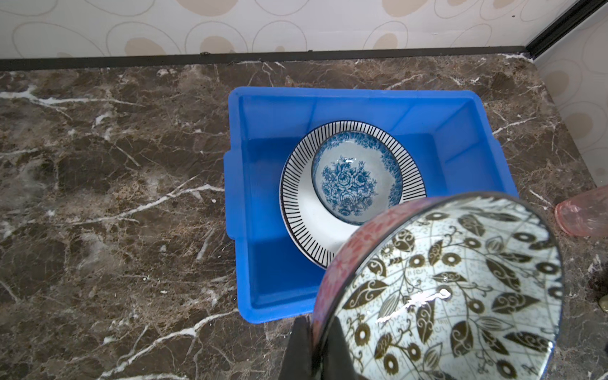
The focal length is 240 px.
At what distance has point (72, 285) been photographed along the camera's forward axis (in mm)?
295

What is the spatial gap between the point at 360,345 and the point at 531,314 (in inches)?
3.26

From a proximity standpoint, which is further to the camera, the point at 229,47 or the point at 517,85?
the point at 517,85

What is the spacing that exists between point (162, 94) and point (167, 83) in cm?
1.9

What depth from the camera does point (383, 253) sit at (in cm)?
12.8

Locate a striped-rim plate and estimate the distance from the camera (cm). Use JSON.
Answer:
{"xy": [310, 236], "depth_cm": 31.0}

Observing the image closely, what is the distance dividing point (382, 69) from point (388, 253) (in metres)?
0.436

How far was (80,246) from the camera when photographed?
308mm

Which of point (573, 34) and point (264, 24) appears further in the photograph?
point (573, 34)

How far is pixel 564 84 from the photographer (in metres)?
0.553

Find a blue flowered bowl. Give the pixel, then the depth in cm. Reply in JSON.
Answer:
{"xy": [355, 180], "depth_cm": 34.1}

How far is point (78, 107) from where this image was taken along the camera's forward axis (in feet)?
1.170

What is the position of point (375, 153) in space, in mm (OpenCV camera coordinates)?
(98, -45, 323)

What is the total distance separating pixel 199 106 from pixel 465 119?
0.414 metres

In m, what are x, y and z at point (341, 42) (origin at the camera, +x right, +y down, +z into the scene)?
(0.076, -0.272, 0.479)

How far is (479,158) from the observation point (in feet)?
1.135

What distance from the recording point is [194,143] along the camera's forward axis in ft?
1.204

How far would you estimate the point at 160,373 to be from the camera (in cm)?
28.3

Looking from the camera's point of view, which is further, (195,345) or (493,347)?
(195,345)
